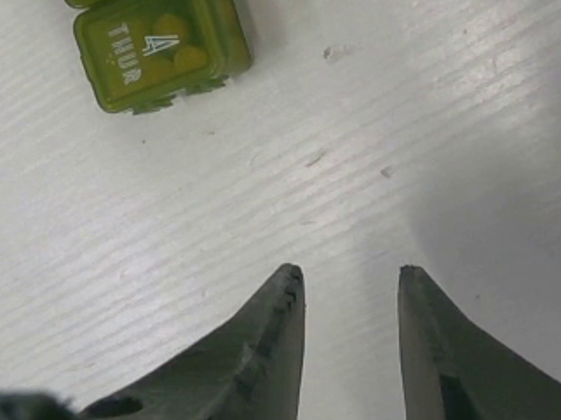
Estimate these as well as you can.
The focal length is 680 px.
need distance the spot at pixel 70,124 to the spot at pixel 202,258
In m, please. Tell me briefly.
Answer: My estimate is 0.062 m.
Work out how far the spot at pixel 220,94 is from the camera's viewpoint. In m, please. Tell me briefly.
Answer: Its depth is about 0.204 m.
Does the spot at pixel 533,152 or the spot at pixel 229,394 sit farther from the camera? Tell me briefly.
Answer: It's the spot at pixel 533,152.
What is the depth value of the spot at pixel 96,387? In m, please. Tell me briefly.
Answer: Roughly 0.244 m from the viewpoint.
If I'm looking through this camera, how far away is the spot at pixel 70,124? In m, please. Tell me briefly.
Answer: Approximately 0.227 m.
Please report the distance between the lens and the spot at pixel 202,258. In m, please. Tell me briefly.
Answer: The spot at pixel 202,258 sits about 0.216 m away.
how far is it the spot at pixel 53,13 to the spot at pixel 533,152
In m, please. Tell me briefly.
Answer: Roughly 0.154 m.
